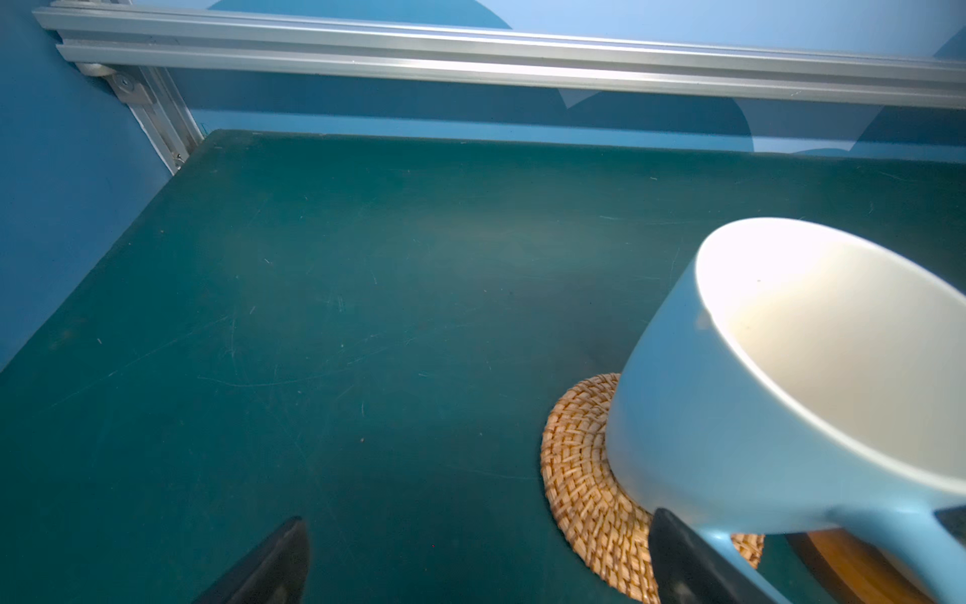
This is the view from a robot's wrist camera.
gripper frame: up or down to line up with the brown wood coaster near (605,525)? Down.
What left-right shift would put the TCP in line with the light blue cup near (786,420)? Right: 61 mm.
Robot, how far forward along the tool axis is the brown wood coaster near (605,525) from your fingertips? 30 mm.
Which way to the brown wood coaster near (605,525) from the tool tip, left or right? Right.
